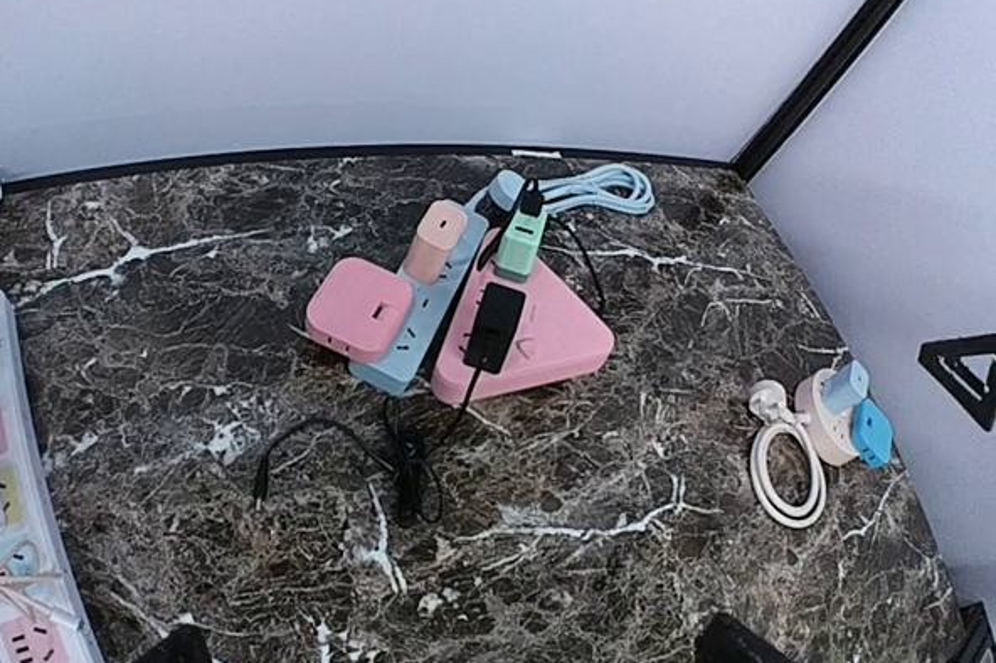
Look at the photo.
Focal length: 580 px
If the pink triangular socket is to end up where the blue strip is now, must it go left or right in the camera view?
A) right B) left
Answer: B
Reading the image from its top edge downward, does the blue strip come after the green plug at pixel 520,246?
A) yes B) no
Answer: A
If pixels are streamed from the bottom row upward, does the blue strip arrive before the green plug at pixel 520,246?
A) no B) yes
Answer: B
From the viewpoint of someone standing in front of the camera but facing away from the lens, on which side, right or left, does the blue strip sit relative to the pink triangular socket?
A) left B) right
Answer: A
